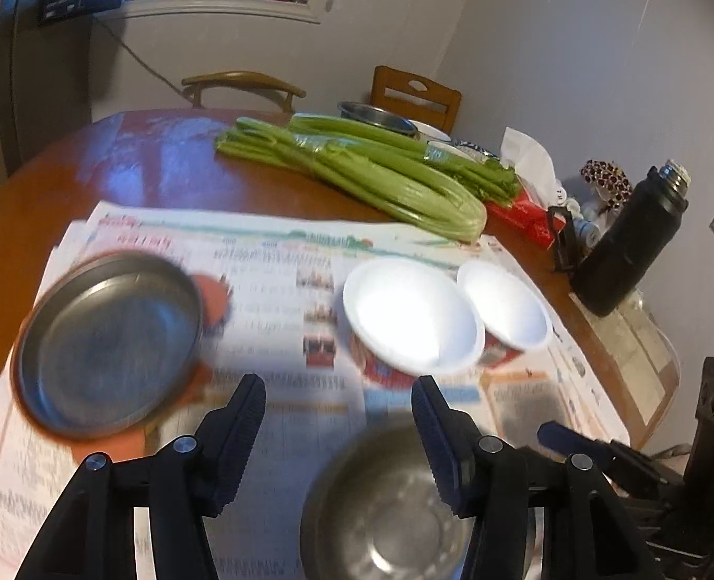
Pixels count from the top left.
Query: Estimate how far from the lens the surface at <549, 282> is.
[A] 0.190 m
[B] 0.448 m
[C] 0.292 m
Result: B
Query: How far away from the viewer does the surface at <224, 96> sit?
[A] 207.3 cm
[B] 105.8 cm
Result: B
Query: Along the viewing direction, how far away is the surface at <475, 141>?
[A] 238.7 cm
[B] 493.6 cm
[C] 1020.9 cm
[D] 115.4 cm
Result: D
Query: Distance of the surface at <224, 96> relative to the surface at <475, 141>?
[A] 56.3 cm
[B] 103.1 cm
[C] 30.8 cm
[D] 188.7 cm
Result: B
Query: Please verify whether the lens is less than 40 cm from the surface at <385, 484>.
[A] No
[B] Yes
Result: B
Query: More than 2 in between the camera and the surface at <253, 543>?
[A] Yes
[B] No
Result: A
